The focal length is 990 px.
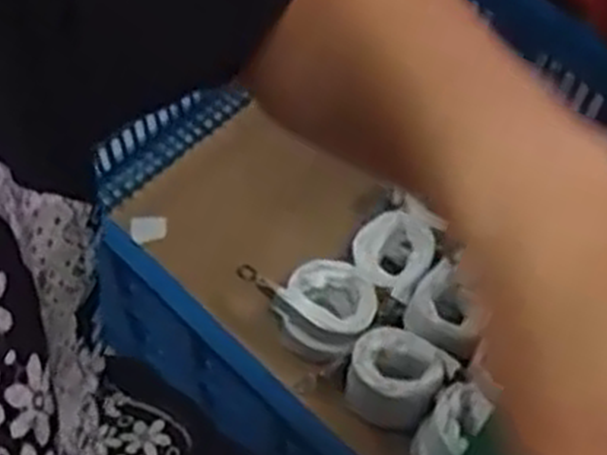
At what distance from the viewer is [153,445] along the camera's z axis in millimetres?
514

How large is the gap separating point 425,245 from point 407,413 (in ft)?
0.681

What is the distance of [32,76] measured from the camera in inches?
11.10

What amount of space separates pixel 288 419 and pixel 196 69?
0.525 meters

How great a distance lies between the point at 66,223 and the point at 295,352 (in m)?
0.911

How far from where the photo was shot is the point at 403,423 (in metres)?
1.167

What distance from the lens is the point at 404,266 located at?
1.233 m

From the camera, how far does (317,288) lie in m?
1.178

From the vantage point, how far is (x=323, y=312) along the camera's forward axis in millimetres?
1173

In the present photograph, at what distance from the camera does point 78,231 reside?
335 millimetres

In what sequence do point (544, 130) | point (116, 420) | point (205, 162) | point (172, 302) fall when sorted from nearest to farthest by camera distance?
point (544, 130) → point (116, 420) → point (172, 302) → point (205, 162)

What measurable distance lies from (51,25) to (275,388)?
1.825ft

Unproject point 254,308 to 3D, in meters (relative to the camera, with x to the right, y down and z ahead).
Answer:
(-0.061, 0.101, 1.239)

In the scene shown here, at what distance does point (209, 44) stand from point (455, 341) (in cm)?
88.5

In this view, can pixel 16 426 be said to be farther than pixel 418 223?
No

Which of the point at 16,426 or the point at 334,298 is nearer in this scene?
the point at 16,426

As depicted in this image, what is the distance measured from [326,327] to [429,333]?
123 millimetres

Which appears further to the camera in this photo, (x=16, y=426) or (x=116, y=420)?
(x=116, y=420)

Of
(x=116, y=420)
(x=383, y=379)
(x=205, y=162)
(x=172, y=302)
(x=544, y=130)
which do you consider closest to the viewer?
(x=544, y=130)

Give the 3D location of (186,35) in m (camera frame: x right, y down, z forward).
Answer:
(-0.035, -0.056, 0.297)

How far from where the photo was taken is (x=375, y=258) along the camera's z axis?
1.175m

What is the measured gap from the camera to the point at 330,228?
129.1cm

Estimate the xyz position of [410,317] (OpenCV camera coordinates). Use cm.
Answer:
(12.6, 10.5, 115.7)
